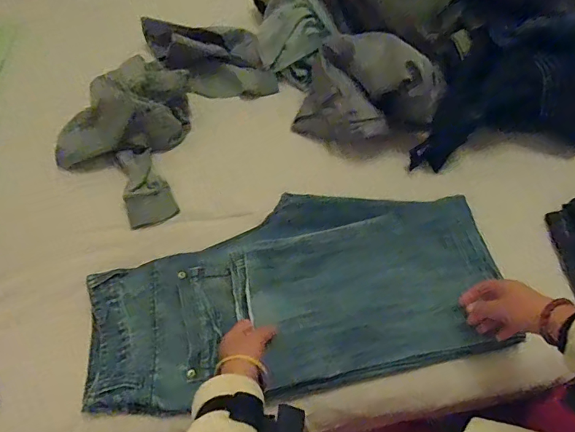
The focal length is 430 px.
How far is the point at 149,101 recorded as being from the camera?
723mm

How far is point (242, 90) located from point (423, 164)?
36.1 centimetres

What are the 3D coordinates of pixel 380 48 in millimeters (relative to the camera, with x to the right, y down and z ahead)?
(147, -263, 678)

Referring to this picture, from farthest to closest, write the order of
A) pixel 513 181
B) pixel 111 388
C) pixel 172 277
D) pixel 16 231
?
pixel 16 231
pixel 513 181
pixel 172 277
pixel 111 388

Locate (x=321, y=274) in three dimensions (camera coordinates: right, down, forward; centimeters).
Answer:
(5.0, 8.7, 64.1)

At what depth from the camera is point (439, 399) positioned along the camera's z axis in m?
0.596

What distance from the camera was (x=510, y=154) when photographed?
2.367 ft

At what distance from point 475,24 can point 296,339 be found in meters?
0.554

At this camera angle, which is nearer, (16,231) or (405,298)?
(405,298)

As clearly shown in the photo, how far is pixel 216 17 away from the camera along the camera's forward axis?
3.848 ft

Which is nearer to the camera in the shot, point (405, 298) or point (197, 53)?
point (405, 298)

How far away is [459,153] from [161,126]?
514mm

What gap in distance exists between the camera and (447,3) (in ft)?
2.199

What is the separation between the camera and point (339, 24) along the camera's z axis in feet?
2.450

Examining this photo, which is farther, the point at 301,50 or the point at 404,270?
the point at 301,50

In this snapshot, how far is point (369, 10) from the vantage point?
2.298ft

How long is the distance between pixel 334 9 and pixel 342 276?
0.454 meters

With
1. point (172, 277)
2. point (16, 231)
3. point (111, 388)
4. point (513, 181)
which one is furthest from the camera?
point (16, 231)

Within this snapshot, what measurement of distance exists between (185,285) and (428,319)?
353 millimetres

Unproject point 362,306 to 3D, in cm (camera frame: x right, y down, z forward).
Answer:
(11.0, 13.3, 63.0)

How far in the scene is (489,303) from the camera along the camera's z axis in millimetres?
523

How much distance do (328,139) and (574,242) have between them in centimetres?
43.3

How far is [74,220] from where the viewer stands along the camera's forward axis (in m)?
0.909
